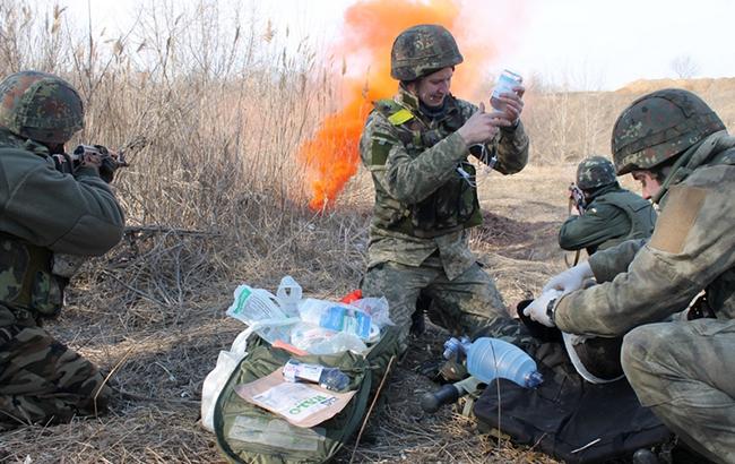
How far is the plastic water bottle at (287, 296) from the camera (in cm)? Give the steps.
Edges: (289, 275), (289, 316)
Physical size ≈ 19.4 cm
Apparent size = 316 - 275 = 41 px
Focal length ≈ 670 px
Distance from the camera = focal length * physical size / apparent size = 670 * 19.4 / 41 = 317.0 cm
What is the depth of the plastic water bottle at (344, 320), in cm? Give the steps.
Edges: (298, 305), (380, 331)
Physical size ≈ 38.5 cm
Apparent size = sqrt((380 - 298)^2 + (331 - 305)^2) = 86 px
Distance from the camera = focal length * physical size / apparent size = 670 * 38.5 / 86 = 299.9 cm
